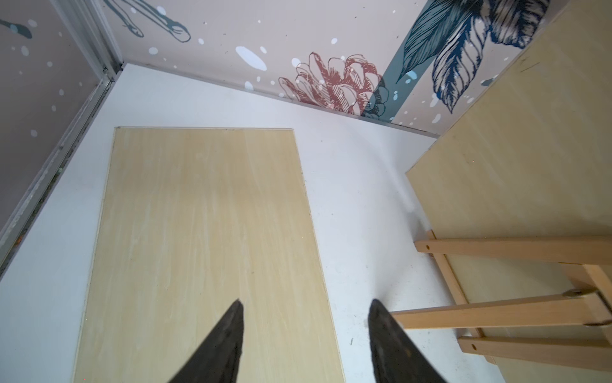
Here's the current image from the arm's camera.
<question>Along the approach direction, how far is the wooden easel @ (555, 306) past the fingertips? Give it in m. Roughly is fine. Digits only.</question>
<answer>0.06</answer>
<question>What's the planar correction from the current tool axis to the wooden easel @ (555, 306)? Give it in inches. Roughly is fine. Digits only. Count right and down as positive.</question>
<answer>+8, +3</answer>
